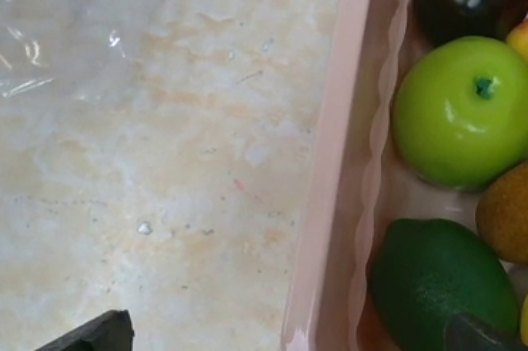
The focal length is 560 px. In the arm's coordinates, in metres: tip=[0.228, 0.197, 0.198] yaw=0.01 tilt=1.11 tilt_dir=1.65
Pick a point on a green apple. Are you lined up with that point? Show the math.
Green apple: pixel (465, 112)
Going straight down, the gripper lands at: (307, 332)
Gap right in the image ≈ 0.069 m
Gap up in the image ≈ 0.110 m
Image right, in the arm's axes = (cos(yaw), sin(yaw)) = (cos(0.01), sin(0.01)) = (1.000, 0.010)
Image up, in the arm's axes = (-sin(yaw), cos(yaw)) = (-0.010, 1.000)
Move = gap right × image right + gap up × image up = 0.069 × (1.000, 0.010) + 0.110 × (-0.010, 1.000) = (0.068, 0.111) m
Goal = tip + move = (0.228, 0.197) + (0.068, 0.111) = (0.296, 0.308) m
Length of the move = √(0.068² + 0.111²) = 0.130 m
Lined up (within 0.02 m)? 0.130 ≥ 0.02, so no
